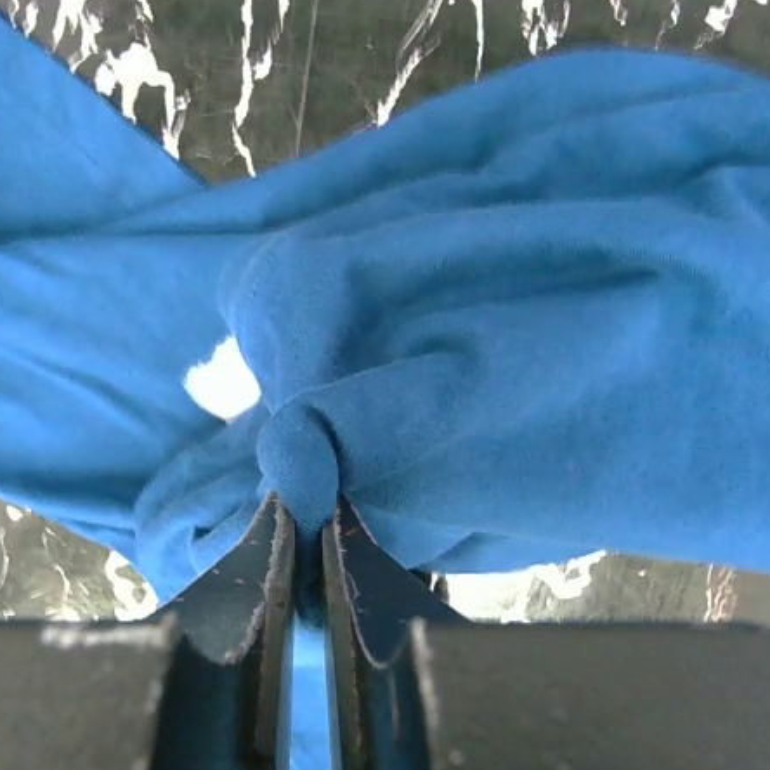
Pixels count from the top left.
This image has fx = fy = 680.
Q: Is the blue t-shirt located at [533, 252] right of the gripper or left of it?
A: Right
Q: What's the approach-axis offset to the blue t-shirt located at [533, 252] from the fingertips?
A: 65 mm
